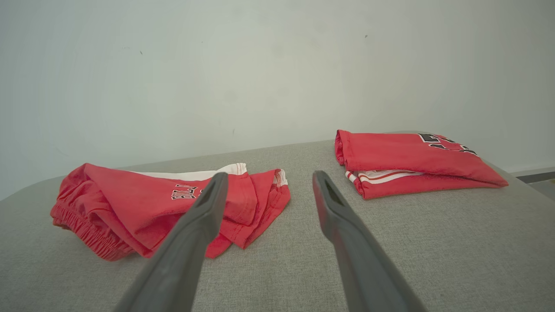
Looking at the spot at x=171, y=51 and the spot at x=484, y=185, the camera sits closer to the spot at x=484, y=185.
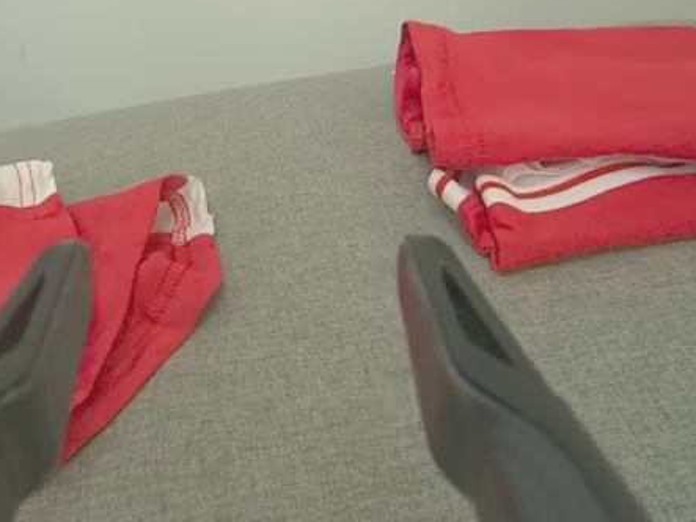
Looking at the spot at x=82, y=43 and the spot at x=398, y=156, the camera sits closer to the spot at x=398, y=156.
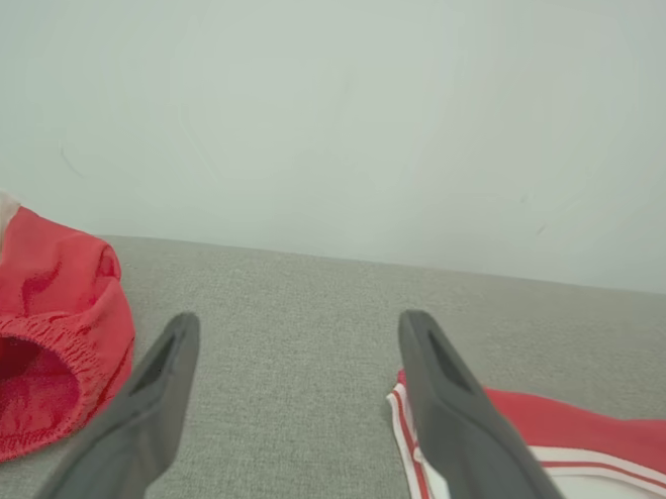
Looking at the spot at x=322, y=443 and the spot at x=37, y=197, the camera sits closer to the spot at x=322, y=443.
